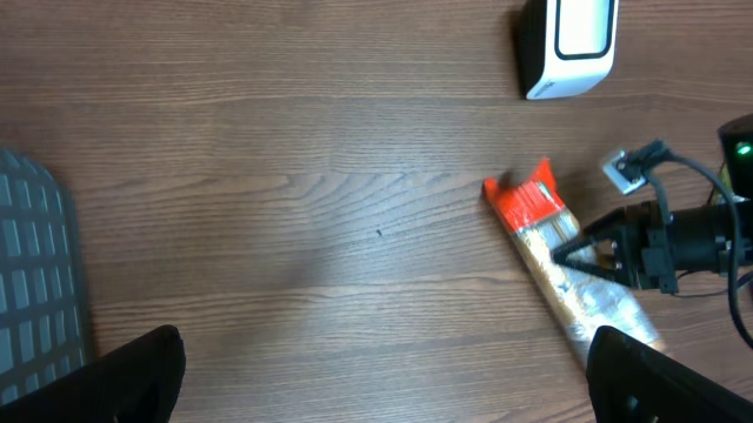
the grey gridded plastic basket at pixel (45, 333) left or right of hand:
left
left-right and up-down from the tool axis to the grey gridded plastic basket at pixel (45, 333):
24.9 cm to the left; 13.3 cm down
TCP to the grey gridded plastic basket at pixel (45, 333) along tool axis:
14.3 cm
